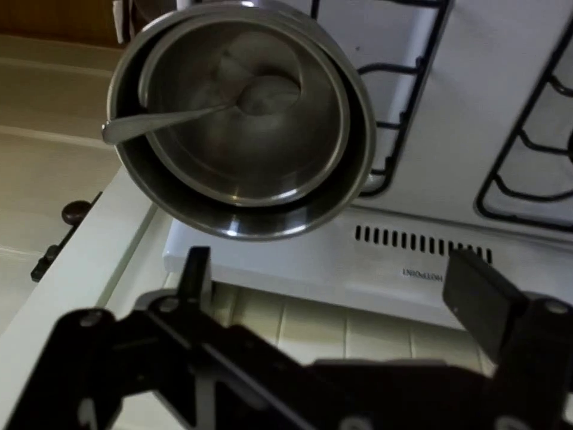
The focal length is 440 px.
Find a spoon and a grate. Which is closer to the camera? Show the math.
Spoon: pixel (270, 93), depth: about 40.5 cm
Grate: pixel (373, 235), depth: about 52.6 cm
Depths: 40.5 < 52.6
Closer to the camera: spoon
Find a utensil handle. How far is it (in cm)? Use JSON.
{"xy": [122, 129], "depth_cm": 35.2}
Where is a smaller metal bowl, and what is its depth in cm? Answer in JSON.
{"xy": [254, 160], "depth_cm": 42.3}
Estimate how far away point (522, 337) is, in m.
0.095
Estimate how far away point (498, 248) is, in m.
0.514
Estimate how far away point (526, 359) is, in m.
0.088
